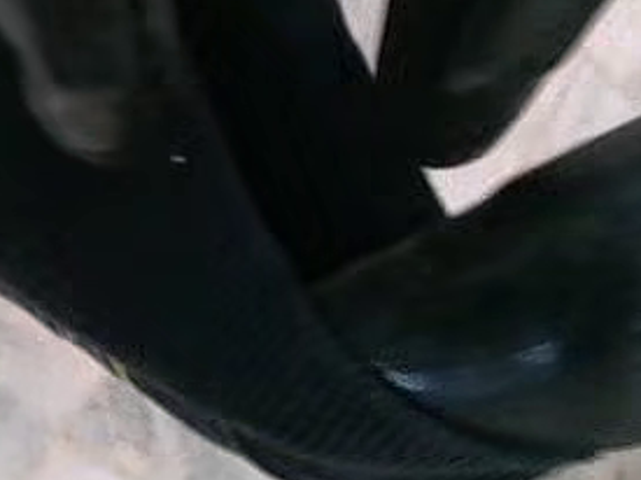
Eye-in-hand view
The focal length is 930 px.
Question: How far does point (122, 355) lie from the point of view of this shot?
(A) 9 cm
(B) 13 cm
Answer: B

Question: Give me the range from the camera to point (173, 469).
(A) 87 cm
(B) 48 cm
Answer: A

Question: Is the camera closer to point (15, 280) than to point (551, 36)?
(A) No
(B) Yes
Answer: A

Question: Straight-line distance, point (122, 355) to point (15, 280)? Roughly is fine.
Answer: 2 cm.

Question: Based on this photo, what's the distance between point (173, 469) and point (551, 36)?
(A) 83 cm
(B) 54 cm
(C) 128 cm
(D) 199 cm
Answer: A

